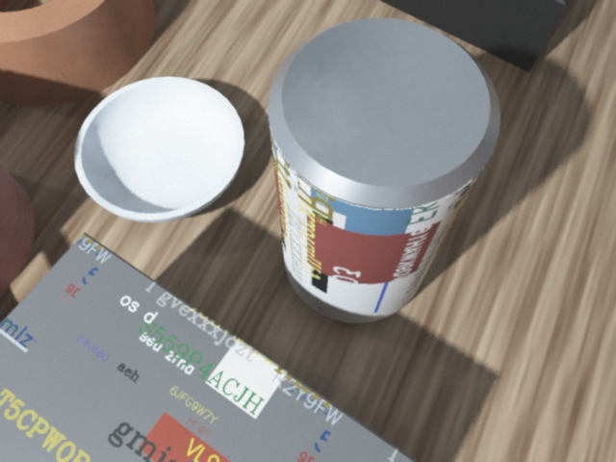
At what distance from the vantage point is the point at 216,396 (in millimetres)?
171

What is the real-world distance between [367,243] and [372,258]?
12mm

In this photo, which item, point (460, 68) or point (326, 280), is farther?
point (326, 280)

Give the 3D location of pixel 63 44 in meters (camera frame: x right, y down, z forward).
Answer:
(-0.119, -0.091, 0.271)

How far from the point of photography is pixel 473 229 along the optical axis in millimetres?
273

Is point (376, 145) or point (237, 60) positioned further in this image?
point (237, 60)

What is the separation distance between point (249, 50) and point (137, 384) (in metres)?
0.212

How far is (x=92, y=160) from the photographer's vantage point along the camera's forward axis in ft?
0.899

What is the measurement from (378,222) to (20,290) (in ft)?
0.621

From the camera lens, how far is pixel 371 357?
0.811ft

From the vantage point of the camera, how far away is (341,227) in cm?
16.2

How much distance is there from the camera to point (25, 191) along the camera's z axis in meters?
0.282

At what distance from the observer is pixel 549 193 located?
0.921 ft

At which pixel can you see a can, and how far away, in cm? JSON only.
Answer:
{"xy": [374, 159], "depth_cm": 14.7}

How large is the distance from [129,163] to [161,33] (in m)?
0.091

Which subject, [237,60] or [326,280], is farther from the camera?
[237,60]

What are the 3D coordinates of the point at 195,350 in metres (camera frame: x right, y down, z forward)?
(-0.036, 0.038, 0.177)

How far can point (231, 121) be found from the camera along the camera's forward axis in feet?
0.912
